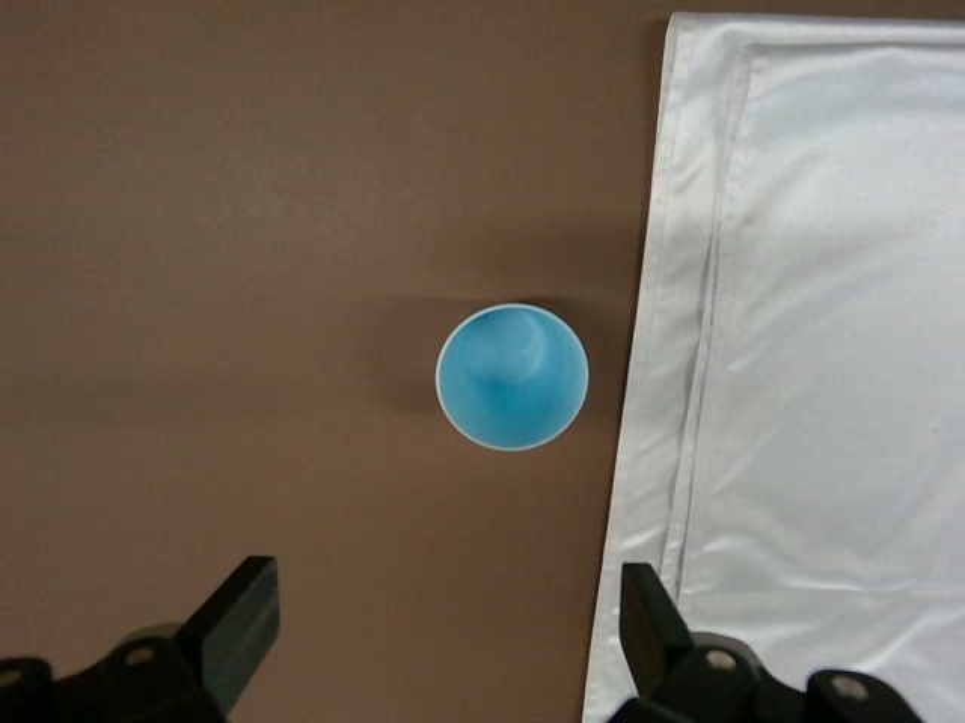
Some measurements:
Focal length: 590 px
- In the picture from the camera on the wrist, what's the up/down difference between the blue cup and the gripper's direction line? Use m. A rough figure will do. Number only. Use signs: + is down.
= -0.04
- From the camera, how far is the blue cup? Use m. A rough figure will do. Number only.
= 0.38
- so is the white cloth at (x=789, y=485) left of the tool tip or what
= no
- What distance along the pointing axis separates the jaws from the white cloth? Use m. A rough figure will do. Number only.
= 0.23
- In this picture, the blue cup is left of the gripper or right?
= right
